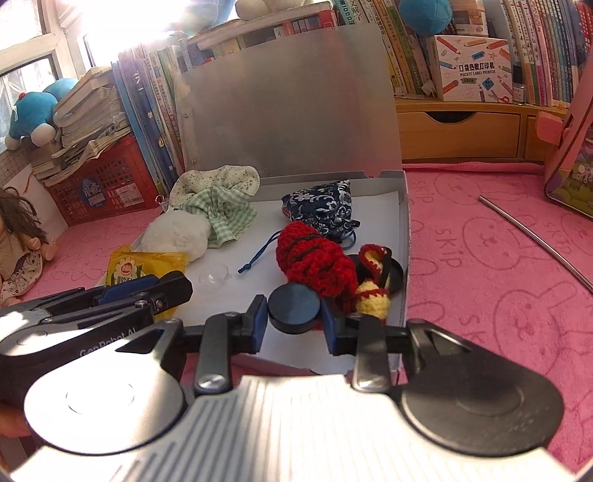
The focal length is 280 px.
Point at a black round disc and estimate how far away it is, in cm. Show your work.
Position in the image: (293, 305)
Edge pixels: (268, 308), (319, 308)
Size in pixels = 319 − 268 = 51 px
Physical size ≈ 2.4 cm
Depth = focal length × physical size / size in pixels = 280 × 2.4 / 51 = 13.2 cm
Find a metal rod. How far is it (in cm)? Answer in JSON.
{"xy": [491, 204], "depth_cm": 24.6}
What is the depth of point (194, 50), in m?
0.332
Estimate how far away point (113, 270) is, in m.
0.230
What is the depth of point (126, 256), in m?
0.232
